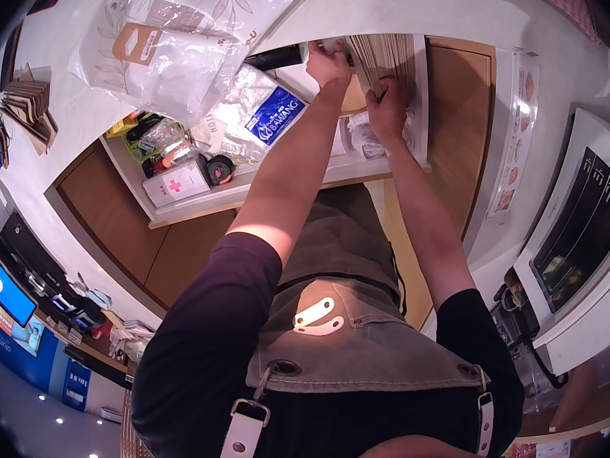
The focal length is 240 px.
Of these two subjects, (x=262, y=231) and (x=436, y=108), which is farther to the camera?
(x=436, y=108)

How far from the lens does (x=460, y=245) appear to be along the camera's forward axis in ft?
1.002

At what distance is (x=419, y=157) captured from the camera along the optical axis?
1.807ft

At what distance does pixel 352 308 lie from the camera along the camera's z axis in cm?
26.3

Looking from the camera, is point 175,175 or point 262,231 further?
point 175,175

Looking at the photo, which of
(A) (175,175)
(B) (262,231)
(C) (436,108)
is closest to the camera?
(B) (262,231)

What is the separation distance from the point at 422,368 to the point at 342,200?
0.486 meters

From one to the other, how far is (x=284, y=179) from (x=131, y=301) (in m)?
0.549

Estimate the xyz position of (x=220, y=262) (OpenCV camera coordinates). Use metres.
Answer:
(-0.075, 0.029, 0.197)

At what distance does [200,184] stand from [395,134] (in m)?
0.528

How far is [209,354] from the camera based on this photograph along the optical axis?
141 mm

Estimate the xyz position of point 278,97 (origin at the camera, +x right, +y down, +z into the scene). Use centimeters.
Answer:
(-6.4, -30.4, 47.9)

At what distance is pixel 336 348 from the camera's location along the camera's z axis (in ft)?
0.670

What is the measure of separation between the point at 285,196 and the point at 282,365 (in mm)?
182

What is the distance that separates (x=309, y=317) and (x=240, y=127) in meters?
0.478

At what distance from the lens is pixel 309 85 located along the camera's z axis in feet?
1.655

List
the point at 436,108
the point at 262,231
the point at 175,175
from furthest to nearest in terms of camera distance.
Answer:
the point at 175,175 → the point at 436,108 → the point at 262,231

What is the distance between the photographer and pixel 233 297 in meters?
0.182

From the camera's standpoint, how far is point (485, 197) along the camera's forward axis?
339mm

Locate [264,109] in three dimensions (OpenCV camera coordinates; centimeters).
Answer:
(-9.8, -28.3, 50.0)

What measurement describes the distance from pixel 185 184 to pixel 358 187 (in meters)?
0.502

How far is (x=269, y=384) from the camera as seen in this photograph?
0.140 m
